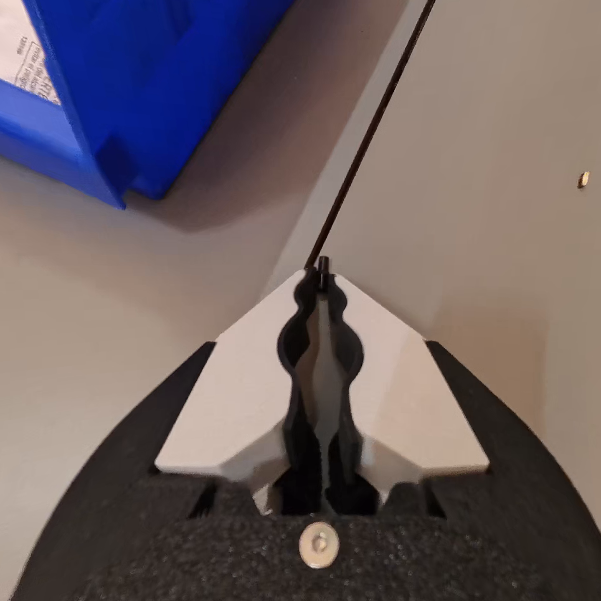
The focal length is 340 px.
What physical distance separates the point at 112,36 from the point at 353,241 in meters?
0.107

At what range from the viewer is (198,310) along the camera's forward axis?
14.7 centimetres

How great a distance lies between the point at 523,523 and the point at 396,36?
0.785 feet

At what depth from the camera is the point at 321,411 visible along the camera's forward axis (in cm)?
13.8

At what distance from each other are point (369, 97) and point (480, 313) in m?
0.128

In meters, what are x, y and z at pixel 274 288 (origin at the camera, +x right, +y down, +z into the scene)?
(-0.011, -0.005, 0.152)

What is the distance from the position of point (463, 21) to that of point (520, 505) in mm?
260

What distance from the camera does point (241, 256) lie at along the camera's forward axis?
0.155 metres

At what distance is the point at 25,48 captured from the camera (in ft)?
0.470

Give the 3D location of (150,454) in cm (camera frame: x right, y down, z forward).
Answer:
(-2.9, 3.1, 6.8)

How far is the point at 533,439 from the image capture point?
2.52 inches

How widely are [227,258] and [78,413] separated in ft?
0.273

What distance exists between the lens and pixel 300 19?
0.196 metres

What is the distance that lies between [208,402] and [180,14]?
120mm

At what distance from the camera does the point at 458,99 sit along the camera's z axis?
0.187 meters

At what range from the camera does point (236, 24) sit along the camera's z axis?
149 millimetres

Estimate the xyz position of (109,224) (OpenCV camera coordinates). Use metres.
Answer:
(-0.083, -0.032, 0.156)

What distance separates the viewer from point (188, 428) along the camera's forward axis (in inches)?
2.84
